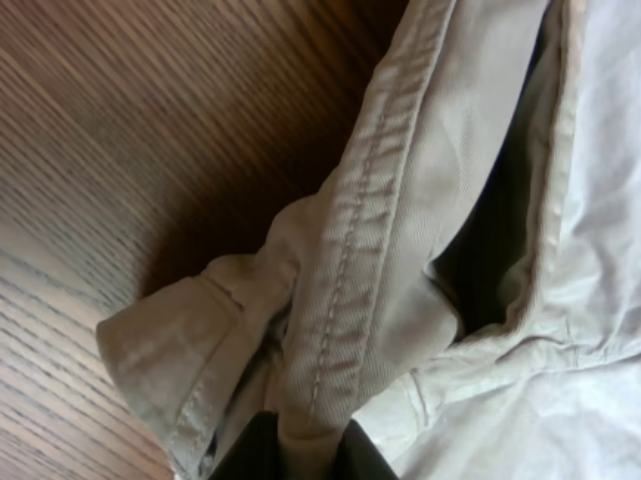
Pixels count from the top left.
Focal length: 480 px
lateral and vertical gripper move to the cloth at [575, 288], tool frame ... Right: 14.0 centimeters; down: 4.7 centimeters.
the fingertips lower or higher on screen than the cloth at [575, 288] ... Lower.
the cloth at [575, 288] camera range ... 24.9 centimeters.
